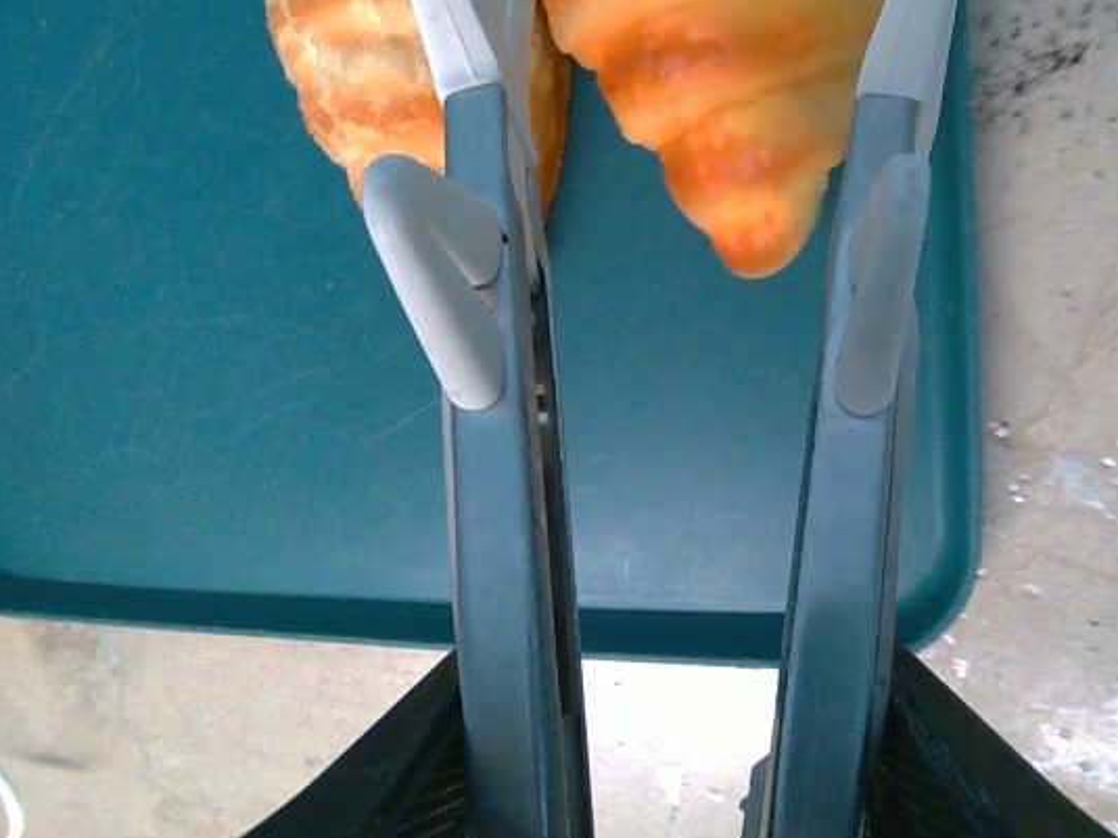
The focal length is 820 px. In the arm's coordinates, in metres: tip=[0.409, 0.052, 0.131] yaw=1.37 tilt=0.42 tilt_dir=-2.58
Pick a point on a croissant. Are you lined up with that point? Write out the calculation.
Croissant: pixel (721, 15)
Spot straight below the gripper: (677, 675)
Gap right in the picture ≈ -0.013 m, after correcting for the viewing angle (in raw pixels, the point is right of the landing spot)
Gap up in the picture ≈ 0.091 m
Picture right, in the arm's axes = (cos(yaw), sin(yaw)) = (cos(1.37), sin(1.37)) = (0.199, 0.980)
Picture up, in the arm's axes = (-sin(yaw), cos(yaw)) = (-0.980, 0.199)
Move = gap right · picture right + gap up · picture up = -0.013 · (0.199, 0.980) + 0.091 · (-0.980, 0.199) = (-0.092, 0.005) m
Goal = tip + move = (0.409, 0.052) + (-0.092, 0.005) = (0.317, 0.057) m
Length of the move = √((-0.092)² + 0.005²) = 0.092 m
Lined up (within 0.02 m)? 0.092 ≥ 0.02, so no
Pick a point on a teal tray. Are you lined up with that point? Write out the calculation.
Teal tray: pixel (220, 423)
Spot straight below the gripper: (677, 675)
Gap right in the picture ≈ -0.190 m
Gap up in the picture ≈ -0.005 m, after correcting for the viewing angle (in raw pixels, the point is above the landing spot)
Picture right, in the arm's axes = (cos(yaw), sin(yaw)) = (cos(1.37), sin(1.37)) = (0.199, 0.980)
Picture up, in the arm's axes = (-sin(yaw), cos(yaw)) = (-0.980, 0.199)
Move = gap right · picture right + gap up · picture up = -0.190 · (0.199, 0.980) + (-0.005) · (-0.980, 0.199) = (-0.033, -0.187) m
Goal = tip + move = (0.409, 0.052) + (-0.033, -0.187) = (0.376, -0.135) m
Length of the move = √((-0.033)² + (-0.187)²) = 0.190 m
Lined up (within 0.02 m)? 0.190 ≥ 0.02, so no
